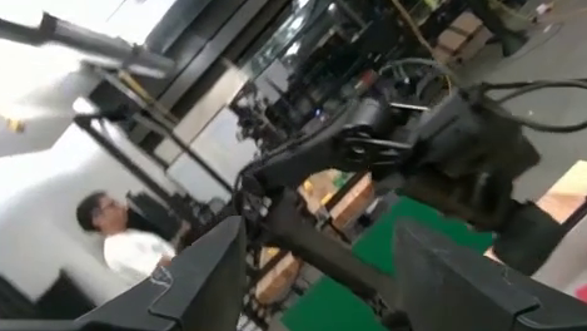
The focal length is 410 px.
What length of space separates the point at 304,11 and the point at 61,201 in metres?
3.33

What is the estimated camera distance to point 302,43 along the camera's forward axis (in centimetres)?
451.5

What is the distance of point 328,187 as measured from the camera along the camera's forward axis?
1.85m

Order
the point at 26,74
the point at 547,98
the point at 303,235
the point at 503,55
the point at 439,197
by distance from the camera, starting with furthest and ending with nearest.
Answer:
the point at 503,55 > the point at 26,74 > the point at 547,98 > the point at 303,235 > the point at 439,197

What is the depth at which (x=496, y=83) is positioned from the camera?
374.3cm

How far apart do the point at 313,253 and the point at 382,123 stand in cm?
25.1

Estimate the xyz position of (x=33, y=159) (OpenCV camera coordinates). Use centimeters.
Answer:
(-276.7, -6.0, 426.1)

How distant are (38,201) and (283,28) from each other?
3.24m

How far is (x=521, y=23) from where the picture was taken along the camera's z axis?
4267mm

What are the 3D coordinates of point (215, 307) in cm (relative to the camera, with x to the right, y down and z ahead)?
(-1.4, 2.5, 7.3)

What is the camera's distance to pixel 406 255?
0.10 metres

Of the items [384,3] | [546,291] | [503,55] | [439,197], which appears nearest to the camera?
[546,291]

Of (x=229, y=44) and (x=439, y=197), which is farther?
(x=229, y=44)

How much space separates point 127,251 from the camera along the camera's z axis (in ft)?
7.31

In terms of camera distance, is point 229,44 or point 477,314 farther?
point 229,44

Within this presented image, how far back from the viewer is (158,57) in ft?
12.97

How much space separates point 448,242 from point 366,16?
467.7cm

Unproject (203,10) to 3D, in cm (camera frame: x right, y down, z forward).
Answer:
(-100.3, -172.1, 451.6)

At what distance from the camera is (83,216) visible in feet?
7.62

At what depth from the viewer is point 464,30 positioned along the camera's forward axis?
14.946 ft

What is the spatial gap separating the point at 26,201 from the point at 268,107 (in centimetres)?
276.9

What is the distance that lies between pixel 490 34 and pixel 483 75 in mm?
707

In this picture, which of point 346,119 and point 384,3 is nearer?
point 346,119
